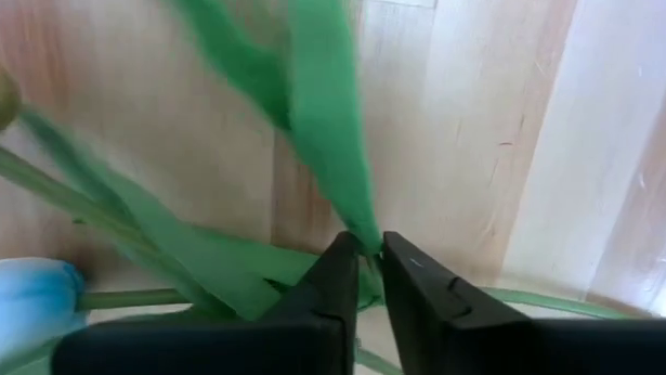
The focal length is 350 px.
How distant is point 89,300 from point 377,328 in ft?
0.315

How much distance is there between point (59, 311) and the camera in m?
0.088

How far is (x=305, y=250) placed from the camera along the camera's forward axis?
119 mm

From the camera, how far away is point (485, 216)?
0.125m

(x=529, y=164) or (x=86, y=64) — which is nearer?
(x=86, y=64)

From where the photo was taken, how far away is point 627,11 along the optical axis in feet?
0.353

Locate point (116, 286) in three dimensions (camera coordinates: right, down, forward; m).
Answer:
(-0.067, 0.031, 0.107)

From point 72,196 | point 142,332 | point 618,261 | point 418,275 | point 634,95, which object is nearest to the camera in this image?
point 142,332

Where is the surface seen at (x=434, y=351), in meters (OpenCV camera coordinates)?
(0.019, 0.030, 0.063)

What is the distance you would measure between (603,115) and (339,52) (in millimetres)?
95

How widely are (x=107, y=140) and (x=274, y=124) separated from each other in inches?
1.87

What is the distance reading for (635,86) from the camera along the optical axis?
4.58 inches

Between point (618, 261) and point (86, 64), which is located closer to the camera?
point (86, 64)

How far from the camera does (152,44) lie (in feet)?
0.304

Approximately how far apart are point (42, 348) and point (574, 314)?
185mm

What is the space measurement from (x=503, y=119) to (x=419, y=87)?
3.1 centimetres

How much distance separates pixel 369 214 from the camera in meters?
0.115

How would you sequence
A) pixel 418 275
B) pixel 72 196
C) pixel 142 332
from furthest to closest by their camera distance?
pixel 72 196, pixel 418 275, pixel 142 332

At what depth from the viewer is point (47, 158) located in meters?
0.094

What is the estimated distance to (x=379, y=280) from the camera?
11.7cm

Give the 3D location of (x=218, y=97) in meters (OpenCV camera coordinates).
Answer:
(-0.033, -0.026, 0.099)

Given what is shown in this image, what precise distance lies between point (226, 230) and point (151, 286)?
28 millimetres
